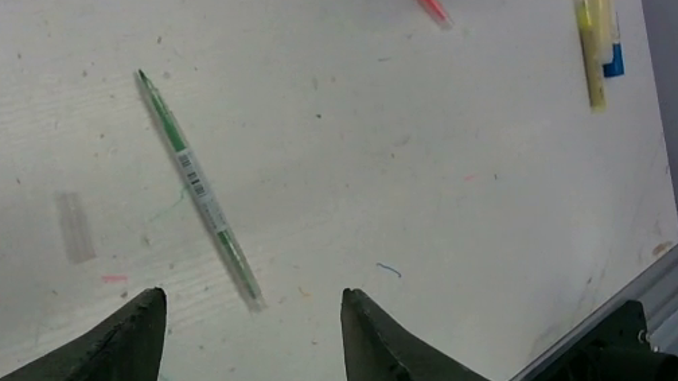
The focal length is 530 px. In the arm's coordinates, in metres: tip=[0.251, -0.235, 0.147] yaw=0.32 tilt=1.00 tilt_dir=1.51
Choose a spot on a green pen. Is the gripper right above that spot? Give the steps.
Green pen: pixel (193, 175)
Going straight down, the gripper lands at: (132, 269)
Offset right in the picture ~ 0.029 m
Offset up in the picture ~ 0.048 m
Picture right, in the arm's axes = (cos(yaw), sin(yaw)) = (cos(0.32), sin(0.32)) = (0.949, 0.315)
Picture up, in the arm's axes = (-sin(yaw), cos(yaw)) = (-0.315, 0.949)
Move = offset right * picture right + offset up * picture up = 0.029 * (0.949, 0.315) + 0.048 * (-0.315, 0.949) = (0.012, 0.055) m
New position = tip + move = (0.251, -0.235) + (0.012, 0.055) = (0.263, -0.180) m
Distance to move = sqrt(0.012**2 + 0.055**2) = 0.056 m
Lined up (within 0.02 m)? 0.056 >= 0.02, so no
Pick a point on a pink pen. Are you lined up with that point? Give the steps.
Pink pen: pixel (437, 16)
Going straight down, the gripper lands at: (132, 269)
Offset right in the picture ~ 0.221 m
Offset up in the picture ~ 0.182 m
Picture right, in the arm's axes = (cos(yaw), sin(yaw)) = (cos(0.32), sin(0.32)) = (0.949, 0.315)
Picture up, in the arm's axes = (-sin(yaw), cos(yaw)) = (-0.315, 0.949)
Move = offset right * picture right + offset up * picture up = 0.221 * (0.949, 0.315) + 0.182 * (-0.315, 0.949) = (0.152, 0.242) m
New position = tip + move = (0.251, -0.235) + (0.152, 0.242) = (0.403, 0.007) m
Distance to move = sqrt(0.152**2 + 0.242**2) = 0.286 m
Lined up (within 0.02 m)? 0.286 >= 0.02, so no
